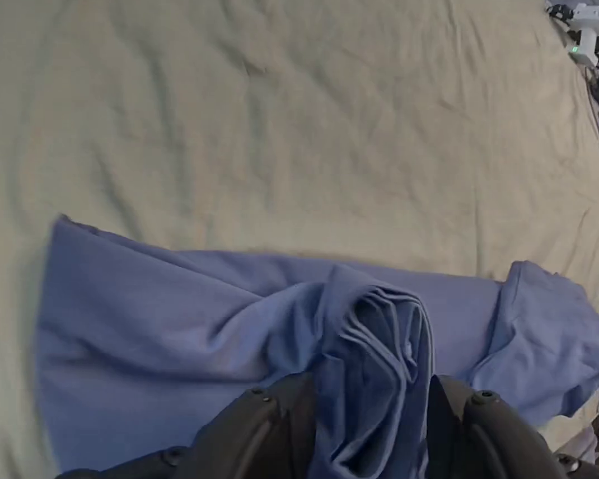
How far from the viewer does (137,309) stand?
136mm

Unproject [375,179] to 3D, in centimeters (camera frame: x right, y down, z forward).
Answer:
(5.2, -4.2, 21.2)

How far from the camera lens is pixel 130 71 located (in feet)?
0.549

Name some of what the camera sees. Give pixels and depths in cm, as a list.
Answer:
- blue short-sleeved shirt [200, 339]: 14.3 cm

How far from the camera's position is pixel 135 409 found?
12.9cm

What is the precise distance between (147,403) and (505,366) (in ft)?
0.727

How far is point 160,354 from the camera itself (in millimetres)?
135

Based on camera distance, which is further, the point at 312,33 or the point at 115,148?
the point at 312,33

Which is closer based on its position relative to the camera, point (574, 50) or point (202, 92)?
point (202, 92)

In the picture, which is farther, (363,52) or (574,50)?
(574,50)

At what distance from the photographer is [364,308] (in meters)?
0.148

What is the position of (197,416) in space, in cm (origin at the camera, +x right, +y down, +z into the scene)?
(-5.5, 8.6, 13.9)

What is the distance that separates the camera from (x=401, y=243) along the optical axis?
0.687ft

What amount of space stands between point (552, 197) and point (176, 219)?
0.408 m

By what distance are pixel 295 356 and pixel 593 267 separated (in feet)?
1.541

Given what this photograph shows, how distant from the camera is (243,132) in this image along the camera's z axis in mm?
186

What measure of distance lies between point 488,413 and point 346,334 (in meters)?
0.081

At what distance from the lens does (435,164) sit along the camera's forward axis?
23.7 centimetres
